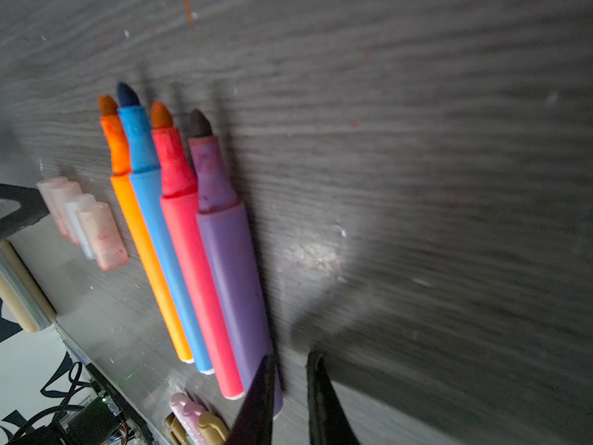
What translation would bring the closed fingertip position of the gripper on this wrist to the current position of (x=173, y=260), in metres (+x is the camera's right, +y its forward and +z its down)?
(-0.046, 0.002, -0.037)

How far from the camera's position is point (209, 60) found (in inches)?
2.67

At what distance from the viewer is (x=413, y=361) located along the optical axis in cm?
7.0

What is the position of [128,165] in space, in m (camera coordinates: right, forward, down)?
(-0.063, 0.093, -0.020)

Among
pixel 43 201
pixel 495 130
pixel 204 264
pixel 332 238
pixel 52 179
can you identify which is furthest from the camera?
pixel 43 201

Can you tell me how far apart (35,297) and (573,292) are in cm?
69.5

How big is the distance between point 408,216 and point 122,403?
1.854ft

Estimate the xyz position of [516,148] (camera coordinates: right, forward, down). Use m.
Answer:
(0.037, 0.042, -0.012)

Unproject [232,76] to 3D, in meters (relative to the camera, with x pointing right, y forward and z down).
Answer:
(-0.017, 0.066, -0.036)

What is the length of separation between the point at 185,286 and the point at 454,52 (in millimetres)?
105

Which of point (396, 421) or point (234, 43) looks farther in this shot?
point (396, 421)

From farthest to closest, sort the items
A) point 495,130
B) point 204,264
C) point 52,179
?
1. point 52,179
2. point 204,264
3. point 495,130

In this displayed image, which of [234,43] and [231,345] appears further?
[231,345]

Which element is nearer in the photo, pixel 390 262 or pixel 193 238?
pixel 390 262

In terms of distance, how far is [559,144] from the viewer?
4.0 cm

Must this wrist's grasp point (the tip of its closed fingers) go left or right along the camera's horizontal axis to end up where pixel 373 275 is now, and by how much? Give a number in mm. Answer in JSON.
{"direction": "right", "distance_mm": 22}

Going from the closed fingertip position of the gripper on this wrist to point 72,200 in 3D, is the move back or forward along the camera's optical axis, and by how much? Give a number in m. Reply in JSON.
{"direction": "forward", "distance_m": 0.049}

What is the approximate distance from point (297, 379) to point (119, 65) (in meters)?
0.132

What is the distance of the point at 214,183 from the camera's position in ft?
0.235

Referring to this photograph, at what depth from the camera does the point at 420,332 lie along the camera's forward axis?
0.065 m

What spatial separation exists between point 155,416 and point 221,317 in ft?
1.145

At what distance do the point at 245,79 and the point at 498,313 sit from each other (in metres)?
0.078

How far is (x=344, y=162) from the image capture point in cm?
5.8

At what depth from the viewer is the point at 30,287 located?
459 mm

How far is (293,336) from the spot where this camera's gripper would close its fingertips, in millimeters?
11

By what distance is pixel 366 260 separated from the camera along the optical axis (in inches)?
2.56

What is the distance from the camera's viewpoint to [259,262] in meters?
0.089
